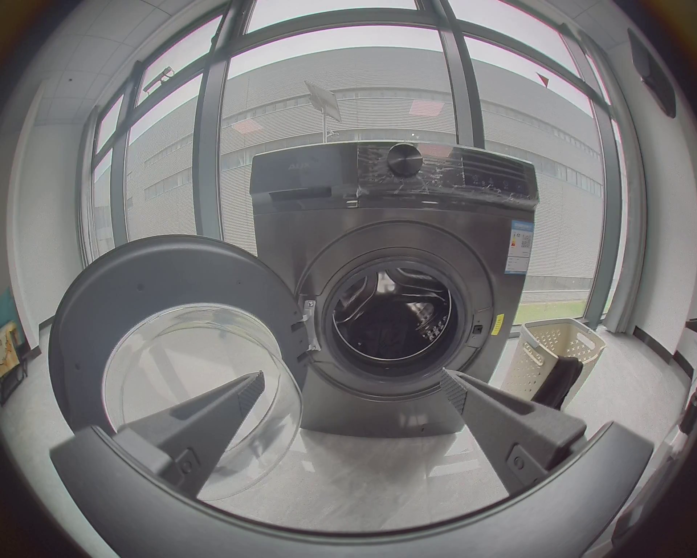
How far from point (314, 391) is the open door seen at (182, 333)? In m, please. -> 0.404
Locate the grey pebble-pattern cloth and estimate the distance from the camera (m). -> Grey pebble-pattern cloth not visible.
